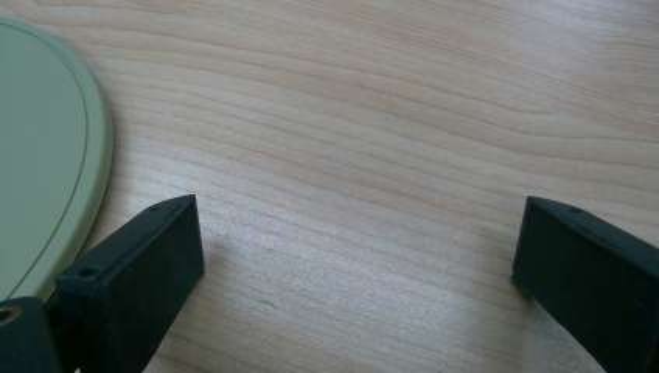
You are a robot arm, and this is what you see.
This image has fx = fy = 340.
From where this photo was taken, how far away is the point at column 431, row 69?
Depth: 5.3 inches.
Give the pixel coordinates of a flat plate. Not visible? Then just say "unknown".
column 39, row 156
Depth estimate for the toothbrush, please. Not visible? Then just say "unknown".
unknown
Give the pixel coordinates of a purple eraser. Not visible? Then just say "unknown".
unknown
